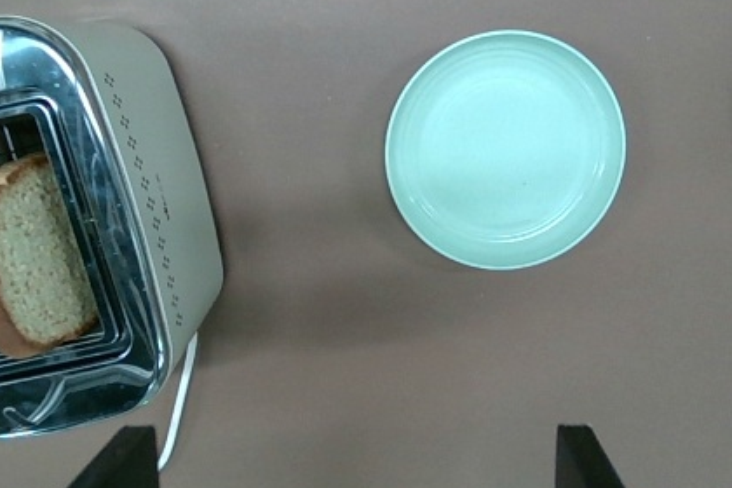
Q1. How far ahead of the fingertips, in the direction they point, is the slice at 16,264? Report lengths in centimeters.
A1. about 20.1 centimeters

Q2. What's the spacing between the jaw tips and the pale green plate at 508,131? Report lengths in centimeters.
A2. about 43.1 centimeters

Q3. How should I move — left/right, up/down — so the gripper aims at the slice at 16,264? Report lengths in centimeters.
A3. left: 20.0 centimeters, up: 0.1 centimeters

